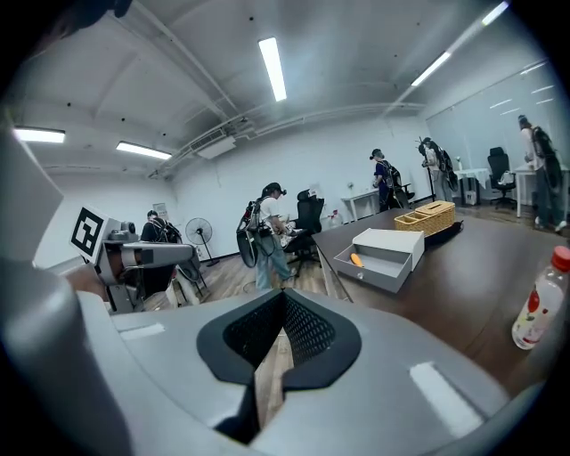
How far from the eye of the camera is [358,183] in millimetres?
2968

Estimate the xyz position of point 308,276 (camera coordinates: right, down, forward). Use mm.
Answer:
(314, 739, 1762)

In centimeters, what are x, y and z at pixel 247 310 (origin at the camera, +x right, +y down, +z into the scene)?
(-2.2, 5.0, 6.7)

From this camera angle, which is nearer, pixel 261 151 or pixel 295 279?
pixel 295 279

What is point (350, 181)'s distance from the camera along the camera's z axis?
299.4 centimetres

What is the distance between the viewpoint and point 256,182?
3.333 meters

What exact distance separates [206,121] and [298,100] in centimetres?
200.7

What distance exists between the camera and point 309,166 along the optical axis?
308.6 centimetres

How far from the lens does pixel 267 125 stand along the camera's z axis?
266.9 centimetres

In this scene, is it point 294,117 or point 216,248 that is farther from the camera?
point 216,248

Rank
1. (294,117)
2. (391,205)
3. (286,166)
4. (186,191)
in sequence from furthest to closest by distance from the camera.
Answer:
(186,191) → (286,166) → (294,117) → (391,205)

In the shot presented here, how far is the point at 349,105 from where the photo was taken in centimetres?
224.0

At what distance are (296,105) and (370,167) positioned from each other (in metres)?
2.273

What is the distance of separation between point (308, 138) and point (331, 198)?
158.4 cm

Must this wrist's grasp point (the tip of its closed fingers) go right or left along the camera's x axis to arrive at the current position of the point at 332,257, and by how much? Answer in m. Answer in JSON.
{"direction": "right", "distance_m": 0.223}

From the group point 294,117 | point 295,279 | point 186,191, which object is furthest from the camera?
point 186,191

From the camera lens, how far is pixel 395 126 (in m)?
2.520

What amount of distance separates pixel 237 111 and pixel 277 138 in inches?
47.01

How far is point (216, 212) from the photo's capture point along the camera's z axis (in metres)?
3.591

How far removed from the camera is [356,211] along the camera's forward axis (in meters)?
3.083

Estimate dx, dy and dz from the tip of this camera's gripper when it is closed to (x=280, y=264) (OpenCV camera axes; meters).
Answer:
(-0.056, 0.494, 1.629)

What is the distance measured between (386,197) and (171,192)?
590.8 cm

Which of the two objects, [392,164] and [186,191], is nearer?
[392,164]

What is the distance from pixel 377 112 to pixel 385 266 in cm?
428.4

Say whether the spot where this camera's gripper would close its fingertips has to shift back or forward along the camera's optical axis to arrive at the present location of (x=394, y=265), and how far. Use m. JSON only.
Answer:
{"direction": "forward", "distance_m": 0.255}

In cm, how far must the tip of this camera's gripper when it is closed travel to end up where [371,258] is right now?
48.8

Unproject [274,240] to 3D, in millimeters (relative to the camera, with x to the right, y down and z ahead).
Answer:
(-134, 220, 1621)
